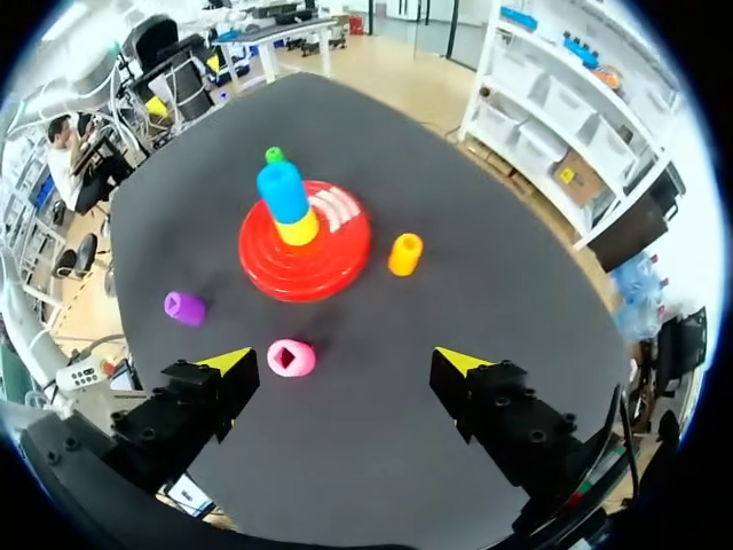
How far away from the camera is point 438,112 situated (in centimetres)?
151.7

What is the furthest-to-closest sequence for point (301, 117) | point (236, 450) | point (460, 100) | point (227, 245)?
point (460, 100)
point (301, 117)
point (227, 245)
point (236, 450)

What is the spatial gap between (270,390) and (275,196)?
21.0 cm

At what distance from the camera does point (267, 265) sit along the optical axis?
276mm

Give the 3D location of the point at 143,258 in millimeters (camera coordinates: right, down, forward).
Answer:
(-377, -17, 317)

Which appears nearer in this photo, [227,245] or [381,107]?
[227,245]

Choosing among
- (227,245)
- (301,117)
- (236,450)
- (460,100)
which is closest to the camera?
(236,450)

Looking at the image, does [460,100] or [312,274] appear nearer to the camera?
[312,274]

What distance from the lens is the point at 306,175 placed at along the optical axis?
0.360m

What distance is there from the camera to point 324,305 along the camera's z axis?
0.918 feet

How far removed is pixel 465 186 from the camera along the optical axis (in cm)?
34.4

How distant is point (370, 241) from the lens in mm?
303

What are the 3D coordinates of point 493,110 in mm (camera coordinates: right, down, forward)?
(825, -922, 1019)

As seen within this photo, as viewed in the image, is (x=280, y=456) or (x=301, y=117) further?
(x=301, y=117)

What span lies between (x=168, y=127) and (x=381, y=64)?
2.272 metres

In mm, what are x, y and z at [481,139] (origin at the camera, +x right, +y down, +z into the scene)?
(808, -803, 1203)

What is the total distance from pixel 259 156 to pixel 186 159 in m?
0.207

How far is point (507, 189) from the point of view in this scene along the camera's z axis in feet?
1.122

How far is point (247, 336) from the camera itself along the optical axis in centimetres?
26.7

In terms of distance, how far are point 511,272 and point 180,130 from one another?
7.686 ft

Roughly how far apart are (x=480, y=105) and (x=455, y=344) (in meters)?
1.488

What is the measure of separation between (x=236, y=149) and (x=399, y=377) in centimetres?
48.1

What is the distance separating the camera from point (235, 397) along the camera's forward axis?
75 millimetres
